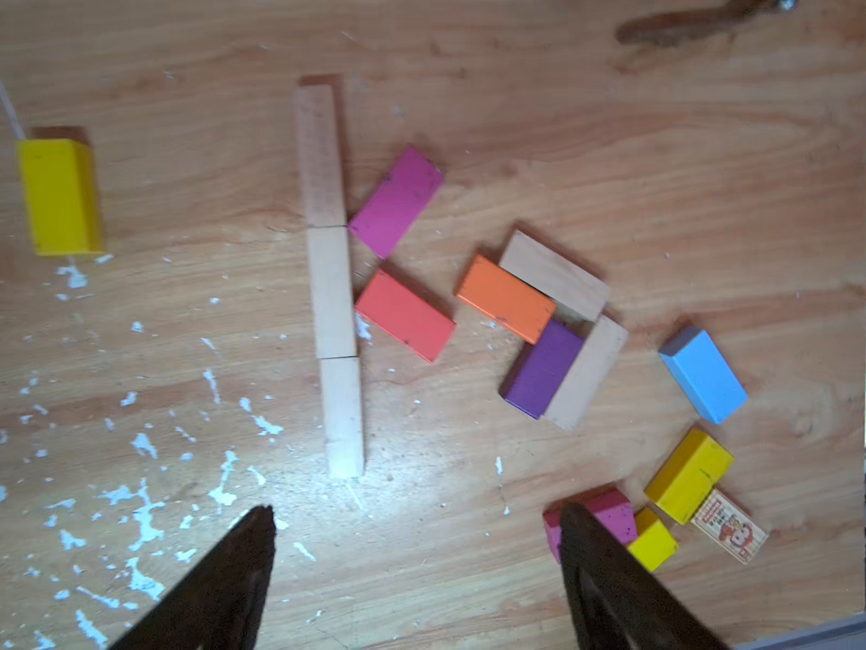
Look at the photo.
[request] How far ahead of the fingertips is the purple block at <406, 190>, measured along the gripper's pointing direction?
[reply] Approx. 169 millimeters.
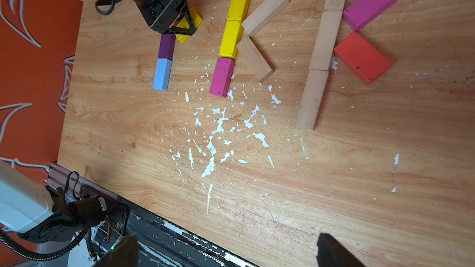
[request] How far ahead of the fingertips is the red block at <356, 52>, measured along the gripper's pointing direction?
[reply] Approx. 198 millimeters.
